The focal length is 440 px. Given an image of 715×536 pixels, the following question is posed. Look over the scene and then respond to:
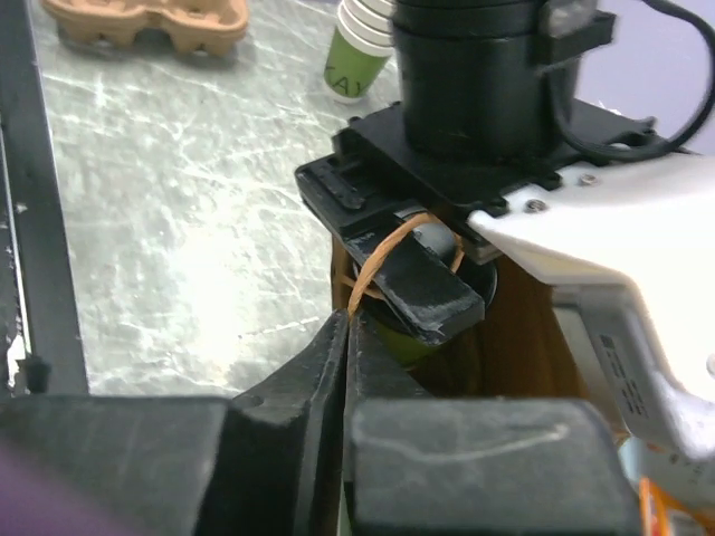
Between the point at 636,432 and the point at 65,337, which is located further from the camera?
the point at 65,337

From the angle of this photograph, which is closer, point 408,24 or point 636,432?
point 636,432

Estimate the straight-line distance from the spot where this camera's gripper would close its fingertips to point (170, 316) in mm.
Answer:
318

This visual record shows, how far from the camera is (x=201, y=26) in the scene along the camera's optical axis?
0.515m

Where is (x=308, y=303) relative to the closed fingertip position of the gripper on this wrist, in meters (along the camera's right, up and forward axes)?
(-0.056, -0.022, 0.322)

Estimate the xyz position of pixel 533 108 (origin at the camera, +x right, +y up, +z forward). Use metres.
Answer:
(0.049, 0.046, 0.129)

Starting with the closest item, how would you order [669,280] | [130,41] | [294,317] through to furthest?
[669,280] < [294,317] < [130,41]

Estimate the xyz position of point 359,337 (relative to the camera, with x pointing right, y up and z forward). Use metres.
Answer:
(-0.002, -0.019, 0.115)

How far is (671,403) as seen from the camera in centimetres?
8.6

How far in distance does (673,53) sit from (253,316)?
62.7 cm

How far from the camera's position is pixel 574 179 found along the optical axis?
13.0 cm

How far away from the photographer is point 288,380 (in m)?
0.088

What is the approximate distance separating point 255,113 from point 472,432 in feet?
1.902

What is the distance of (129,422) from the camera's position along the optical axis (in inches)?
1.30

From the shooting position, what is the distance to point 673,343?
8.2 centimetres

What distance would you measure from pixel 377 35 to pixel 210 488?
0.567m

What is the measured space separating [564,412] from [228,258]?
0.453 meters

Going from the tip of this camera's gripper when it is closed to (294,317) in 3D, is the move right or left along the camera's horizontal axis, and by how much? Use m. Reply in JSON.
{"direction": "left", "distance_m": 0.069}

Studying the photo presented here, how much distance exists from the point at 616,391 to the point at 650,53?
2.221ft

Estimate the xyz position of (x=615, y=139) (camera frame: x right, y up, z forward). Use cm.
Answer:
(7.9, 4.0, 13.8)

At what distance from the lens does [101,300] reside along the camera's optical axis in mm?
393

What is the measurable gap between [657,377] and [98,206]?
476 millimetres

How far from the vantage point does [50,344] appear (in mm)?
366

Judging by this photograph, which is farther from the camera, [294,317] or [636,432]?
[294,317]

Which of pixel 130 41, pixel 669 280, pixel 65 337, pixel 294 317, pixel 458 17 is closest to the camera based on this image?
pixel 669 280

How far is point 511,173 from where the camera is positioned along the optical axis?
0.135 m

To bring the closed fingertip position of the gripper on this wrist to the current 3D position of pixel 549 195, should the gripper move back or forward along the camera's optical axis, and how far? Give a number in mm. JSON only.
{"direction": "back", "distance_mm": 24}
